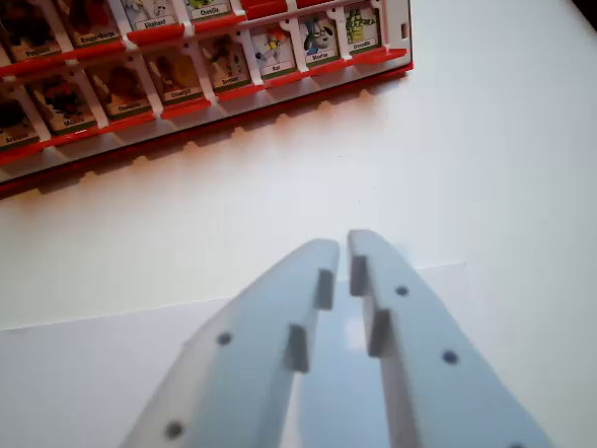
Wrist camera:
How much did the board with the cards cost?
I can't tell its price from the photo.
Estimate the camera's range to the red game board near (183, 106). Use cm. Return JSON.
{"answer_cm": 21}
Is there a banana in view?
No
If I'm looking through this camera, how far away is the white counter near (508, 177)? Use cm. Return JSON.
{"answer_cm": 24}
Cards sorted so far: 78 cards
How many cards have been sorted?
78 cards
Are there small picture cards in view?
Yes, in a red frame.
